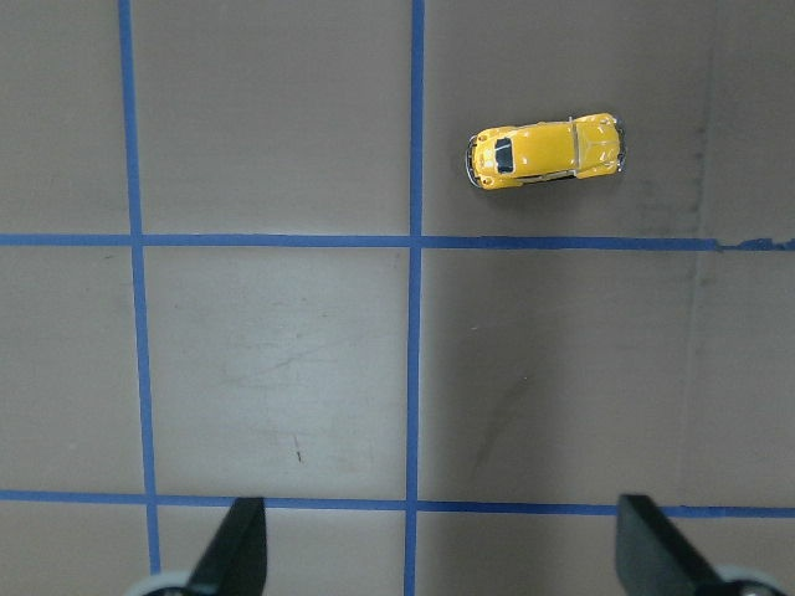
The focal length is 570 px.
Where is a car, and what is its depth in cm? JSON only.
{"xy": [575, 148], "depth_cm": 42.7}
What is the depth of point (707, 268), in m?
0.483
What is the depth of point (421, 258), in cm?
48.9
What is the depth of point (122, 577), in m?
0.544
